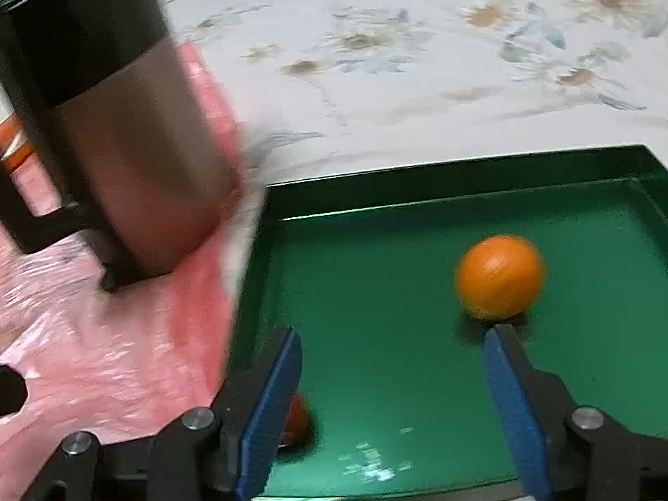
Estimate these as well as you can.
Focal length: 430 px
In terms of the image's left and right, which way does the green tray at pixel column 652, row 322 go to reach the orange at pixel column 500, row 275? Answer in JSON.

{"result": "left"}

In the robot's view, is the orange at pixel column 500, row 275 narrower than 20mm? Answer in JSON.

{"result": false}

